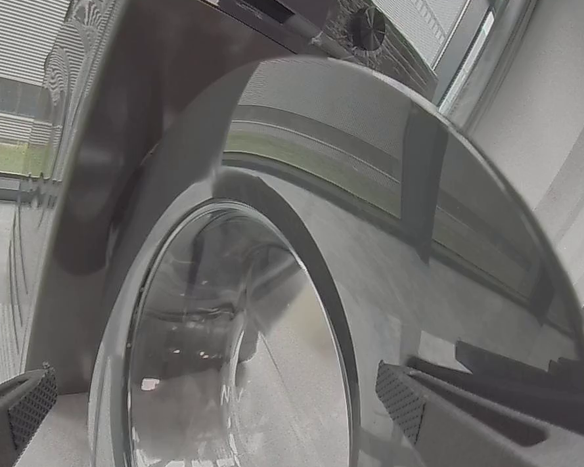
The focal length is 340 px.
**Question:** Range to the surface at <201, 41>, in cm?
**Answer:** About 29.4 centimeters

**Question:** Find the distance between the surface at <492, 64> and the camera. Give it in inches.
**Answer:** About 79.0 inches

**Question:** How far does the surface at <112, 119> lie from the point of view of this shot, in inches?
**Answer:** About 11.3 inches

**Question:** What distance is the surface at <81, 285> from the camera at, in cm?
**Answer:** About 39.0 centimeters

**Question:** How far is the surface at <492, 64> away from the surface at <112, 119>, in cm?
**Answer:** About 249.7 centimeters

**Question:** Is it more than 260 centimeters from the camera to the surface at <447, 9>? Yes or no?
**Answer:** No

